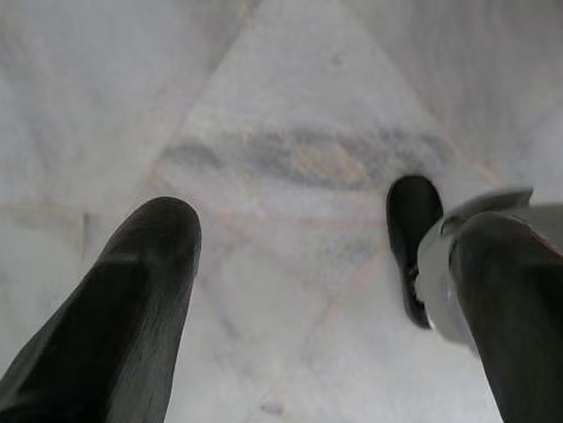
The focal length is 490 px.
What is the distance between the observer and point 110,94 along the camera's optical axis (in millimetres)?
702

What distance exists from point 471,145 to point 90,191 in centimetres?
53.7

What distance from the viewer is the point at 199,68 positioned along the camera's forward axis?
2.206 ft

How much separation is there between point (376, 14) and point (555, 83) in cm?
23.8

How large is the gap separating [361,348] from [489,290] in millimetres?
602

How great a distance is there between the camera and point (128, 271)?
7.3 centimetres

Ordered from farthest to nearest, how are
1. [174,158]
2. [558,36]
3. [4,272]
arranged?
[4,272]
[174,158]
[558,36]

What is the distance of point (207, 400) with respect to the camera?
707mm

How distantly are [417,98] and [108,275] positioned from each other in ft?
1.977

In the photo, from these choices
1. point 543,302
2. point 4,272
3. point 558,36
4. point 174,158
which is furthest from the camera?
point 4,272

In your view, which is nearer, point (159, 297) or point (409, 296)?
point (159, 297)

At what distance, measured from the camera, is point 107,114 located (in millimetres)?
706

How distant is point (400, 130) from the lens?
62.6 cm

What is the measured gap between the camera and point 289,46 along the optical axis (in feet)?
2.120

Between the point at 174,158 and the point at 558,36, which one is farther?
the point at 174,158

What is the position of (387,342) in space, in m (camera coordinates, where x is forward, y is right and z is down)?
(0.650, 0.143, 0.177)

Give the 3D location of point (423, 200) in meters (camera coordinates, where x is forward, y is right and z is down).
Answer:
(0.605, 0.178, -0.013)

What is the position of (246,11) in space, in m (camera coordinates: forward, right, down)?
(0.654, -0.048, -0.269)

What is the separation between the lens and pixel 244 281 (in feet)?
2.234

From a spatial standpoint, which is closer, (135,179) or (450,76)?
(450,76)

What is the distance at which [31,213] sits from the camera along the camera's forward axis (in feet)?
2.445

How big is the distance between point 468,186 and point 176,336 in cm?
58.6

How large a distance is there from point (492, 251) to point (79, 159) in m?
0.722
